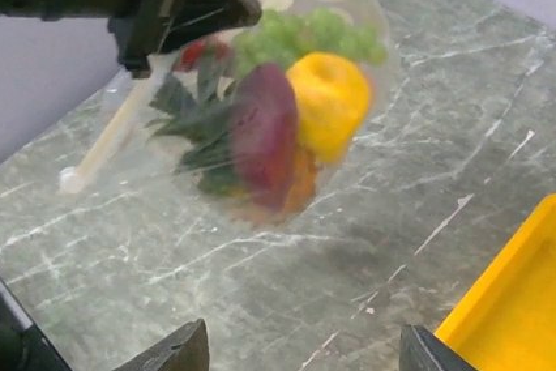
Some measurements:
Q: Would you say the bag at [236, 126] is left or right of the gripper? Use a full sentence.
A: For alignment with the bag at [236, 126], the direction of travel is left.
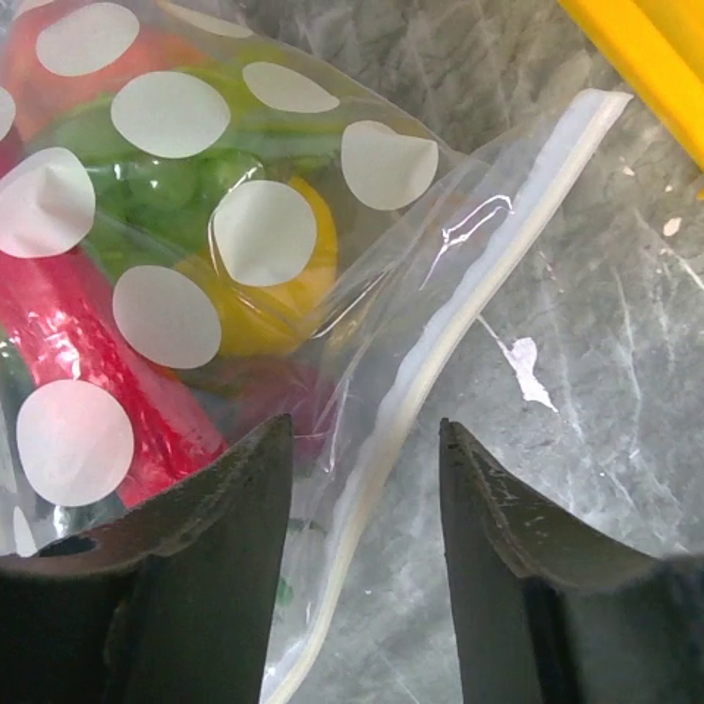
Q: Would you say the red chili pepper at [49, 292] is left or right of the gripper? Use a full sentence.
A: For alignment with the red chili pepper at [49, 292], the direction of travel is left.
